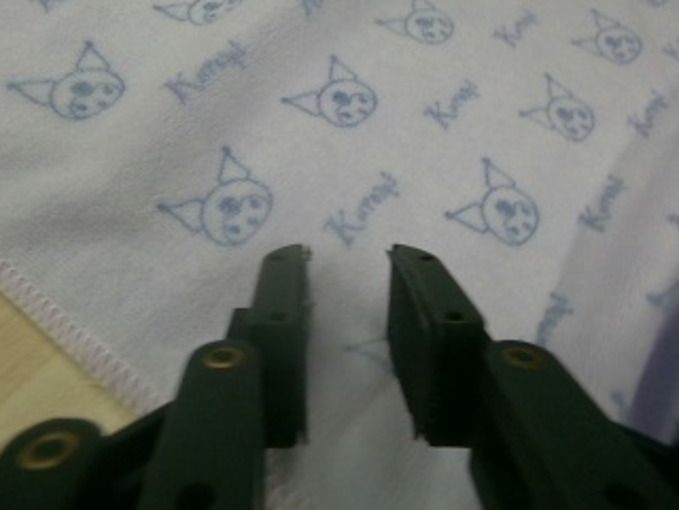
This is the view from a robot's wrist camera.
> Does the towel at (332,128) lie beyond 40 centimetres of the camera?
No
